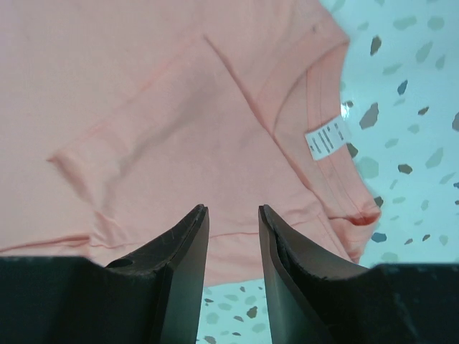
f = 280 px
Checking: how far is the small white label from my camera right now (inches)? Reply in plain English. The camera sees the small white label at a depth of 9.5 in.
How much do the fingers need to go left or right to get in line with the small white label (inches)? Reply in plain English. The off-center distance of the small white label from the gripper centerline is 3.1 in to the right.
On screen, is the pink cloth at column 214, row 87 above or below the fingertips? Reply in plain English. In the photo, the pink cloth at column 214, row 87 is above the fingertips.
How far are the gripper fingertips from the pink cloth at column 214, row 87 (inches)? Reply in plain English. Measured at the fingertips, my distance to the pink cloth is 4.7 in.
